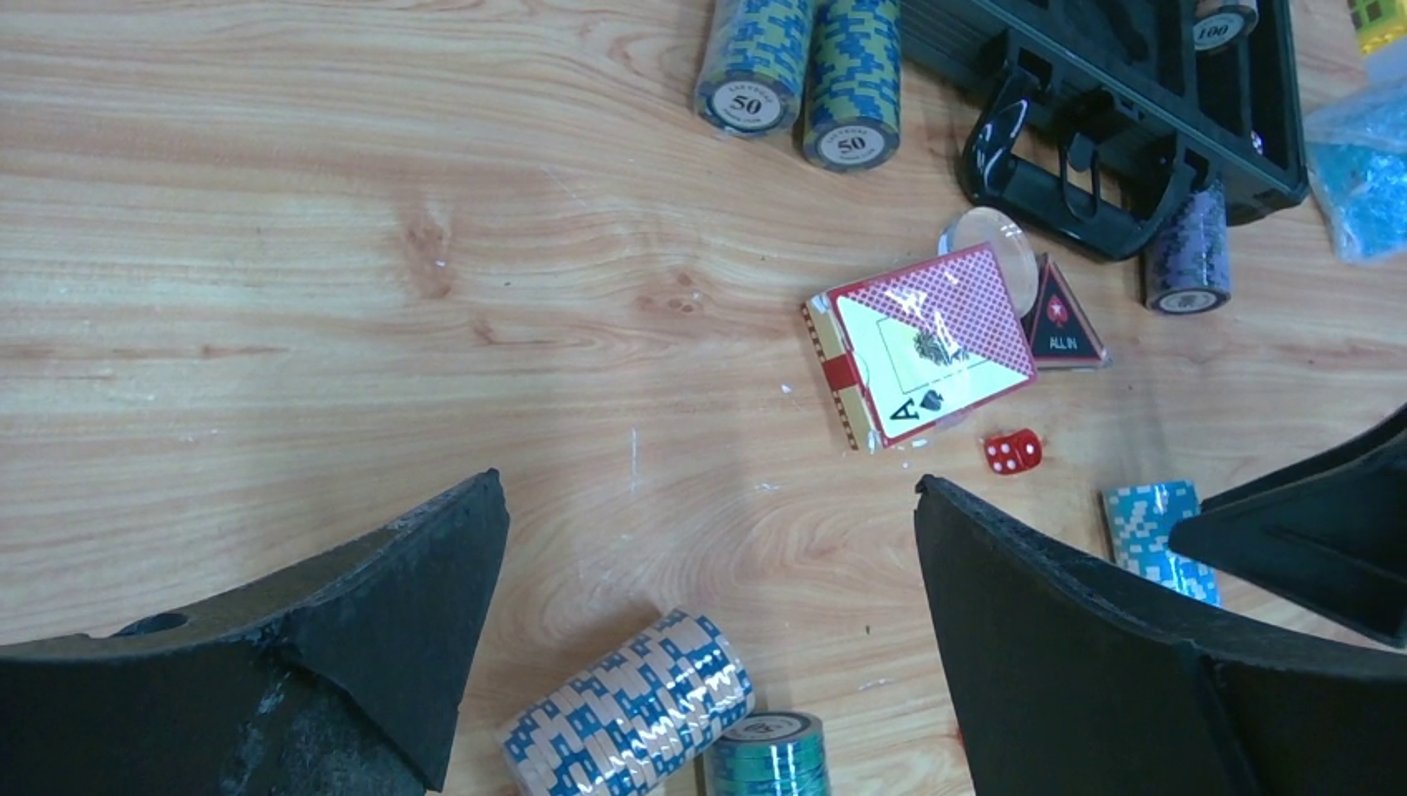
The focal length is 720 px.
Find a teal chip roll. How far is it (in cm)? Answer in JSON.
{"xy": [749, 87], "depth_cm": 26.8}
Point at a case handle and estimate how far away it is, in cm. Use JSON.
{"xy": [1009, 183], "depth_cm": 34.2}
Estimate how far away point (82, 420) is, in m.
0.184
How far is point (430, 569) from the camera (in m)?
0.108
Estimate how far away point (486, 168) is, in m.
0.246
